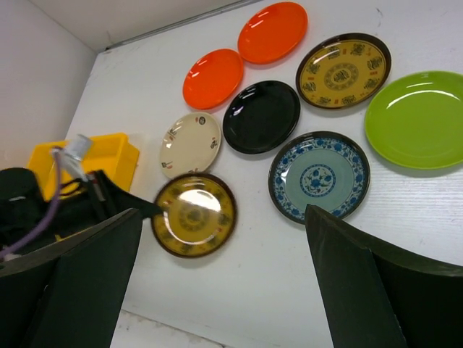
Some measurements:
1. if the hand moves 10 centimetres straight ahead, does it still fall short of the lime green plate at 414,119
Yep.
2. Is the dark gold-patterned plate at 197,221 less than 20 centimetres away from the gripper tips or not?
Nope.
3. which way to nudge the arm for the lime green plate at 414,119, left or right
Right.
